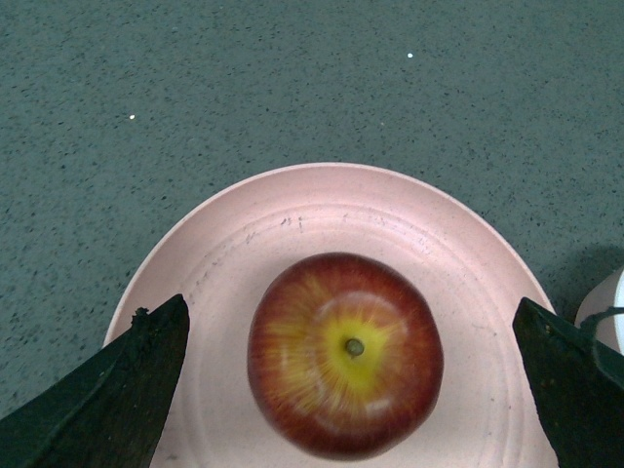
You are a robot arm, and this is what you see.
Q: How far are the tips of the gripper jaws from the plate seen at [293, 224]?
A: About 12.6cm.
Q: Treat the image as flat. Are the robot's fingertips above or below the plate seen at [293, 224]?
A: Below.
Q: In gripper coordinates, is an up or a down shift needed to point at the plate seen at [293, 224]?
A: Down.
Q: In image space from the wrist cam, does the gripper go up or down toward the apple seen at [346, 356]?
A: Down.
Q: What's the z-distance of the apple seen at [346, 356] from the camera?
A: About 13.3cm.
